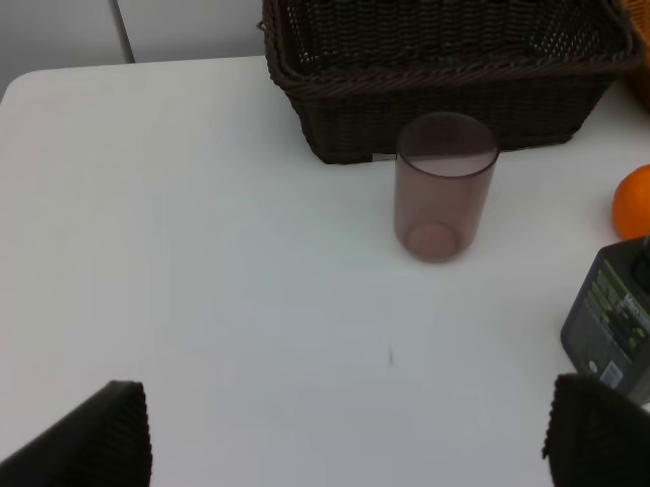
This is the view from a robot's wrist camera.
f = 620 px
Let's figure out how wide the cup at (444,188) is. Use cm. Looks like 6.4 centimetres.
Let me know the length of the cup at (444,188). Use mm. Maybe 114 millimetres.
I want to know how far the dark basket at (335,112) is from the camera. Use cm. Roughly 49.7 centimetres.
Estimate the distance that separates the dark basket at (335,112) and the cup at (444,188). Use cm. About 13.2 centimetres apart.
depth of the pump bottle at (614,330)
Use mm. It's about 362 millimetres away.
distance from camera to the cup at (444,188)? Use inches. Roughly 16.1 inches from the viewpoint.
